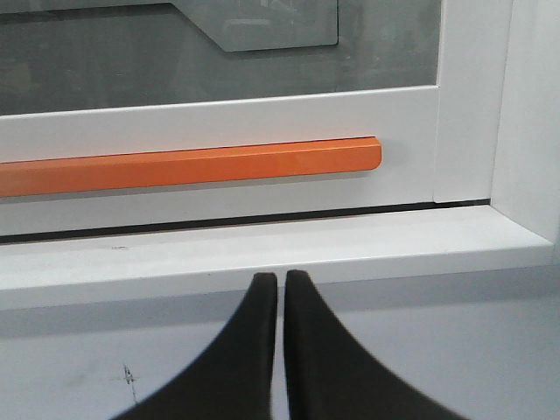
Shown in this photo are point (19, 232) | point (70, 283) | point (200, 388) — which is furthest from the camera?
point (19, 232)

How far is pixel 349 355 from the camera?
0.074m

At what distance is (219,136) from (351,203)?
0.433 ft

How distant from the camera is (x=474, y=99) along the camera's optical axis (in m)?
0.358

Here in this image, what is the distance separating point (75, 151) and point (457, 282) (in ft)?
1.066

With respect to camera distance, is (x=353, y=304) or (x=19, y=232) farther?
(x=19, y=232)

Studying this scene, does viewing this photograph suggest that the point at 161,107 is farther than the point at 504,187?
No

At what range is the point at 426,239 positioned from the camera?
353mm

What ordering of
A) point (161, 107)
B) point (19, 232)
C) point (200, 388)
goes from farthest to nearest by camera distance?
point (19, 232), point (161, 107), point (200, 388)

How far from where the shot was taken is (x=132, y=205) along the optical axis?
368 millimetres

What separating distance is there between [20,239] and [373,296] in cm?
30.7

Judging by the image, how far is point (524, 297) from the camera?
347 mm

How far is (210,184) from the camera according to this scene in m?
0.362

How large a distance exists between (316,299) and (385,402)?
0.121 ft

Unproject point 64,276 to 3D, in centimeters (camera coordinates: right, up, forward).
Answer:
(-16.2, -6.1, 32.5)

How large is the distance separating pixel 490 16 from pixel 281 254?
24.5 cm

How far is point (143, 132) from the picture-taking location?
0.351 metres

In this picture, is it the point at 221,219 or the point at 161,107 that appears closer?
the point at 161,107

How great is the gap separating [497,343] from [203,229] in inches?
10.59

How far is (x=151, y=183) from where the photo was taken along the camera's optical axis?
0.345 meters

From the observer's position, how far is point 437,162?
0.380 meters

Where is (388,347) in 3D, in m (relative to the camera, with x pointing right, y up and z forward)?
(0.092, -0.129, 0.365)

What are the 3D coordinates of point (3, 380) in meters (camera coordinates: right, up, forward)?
(-0.231, -0.155, 0.361)
